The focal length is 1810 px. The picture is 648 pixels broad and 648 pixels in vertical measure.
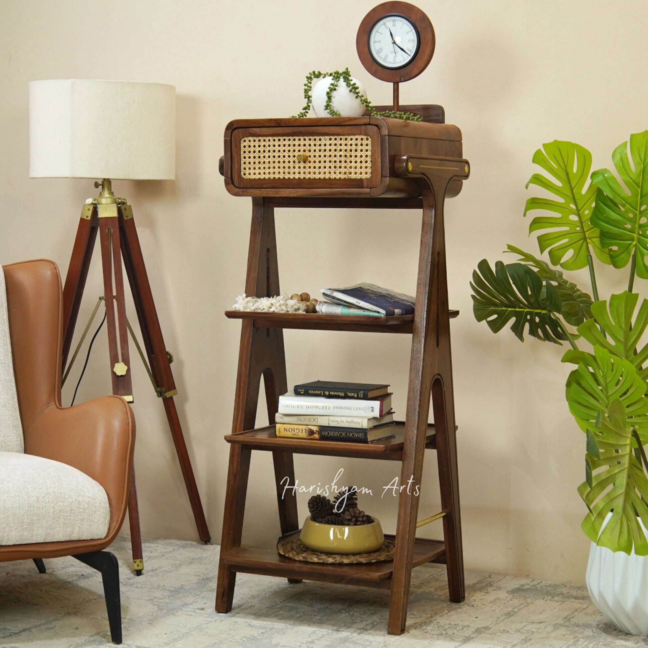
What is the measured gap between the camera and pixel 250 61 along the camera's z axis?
6341 mm

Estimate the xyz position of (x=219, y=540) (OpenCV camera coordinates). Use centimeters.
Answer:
(-38, 78, 656)

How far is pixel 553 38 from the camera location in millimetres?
5575

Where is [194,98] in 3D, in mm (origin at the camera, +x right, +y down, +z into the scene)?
(-467, -812, 6531)

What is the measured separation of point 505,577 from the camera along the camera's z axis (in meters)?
5.77

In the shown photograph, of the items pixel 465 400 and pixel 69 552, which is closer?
pixel 69 552

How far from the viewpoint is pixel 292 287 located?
631 centimetres

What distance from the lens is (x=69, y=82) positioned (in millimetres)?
5670

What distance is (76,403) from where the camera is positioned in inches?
282

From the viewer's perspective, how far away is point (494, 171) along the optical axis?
5766mm

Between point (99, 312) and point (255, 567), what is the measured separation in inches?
89.0

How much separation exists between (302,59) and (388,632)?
7.49ft

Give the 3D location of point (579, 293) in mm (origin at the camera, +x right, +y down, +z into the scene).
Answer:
(729, -87, 5183)

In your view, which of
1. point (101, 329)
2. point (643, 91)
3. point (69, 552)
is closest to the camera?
point (69, 552)

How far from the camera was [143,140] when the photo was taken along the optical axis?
5.86m

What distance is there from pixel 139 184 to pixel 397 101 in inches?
73.0

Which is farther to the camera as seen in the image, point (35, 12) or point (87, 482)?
point (35, 12)

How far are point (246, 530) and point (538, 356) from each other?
53.6 inches

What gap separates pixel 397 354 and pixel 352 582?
57.4 inches

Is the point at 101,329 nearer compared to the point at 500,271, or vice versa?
the point at 500,271

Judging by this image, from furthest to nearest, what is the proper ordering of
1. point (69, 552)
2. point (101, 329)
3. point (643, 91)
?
point (101, 329) > point (643, 91) > point (69, 552)

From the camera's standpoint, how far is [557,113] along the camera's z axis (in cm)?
560

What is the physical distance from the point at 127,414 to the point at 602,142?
1737 mm
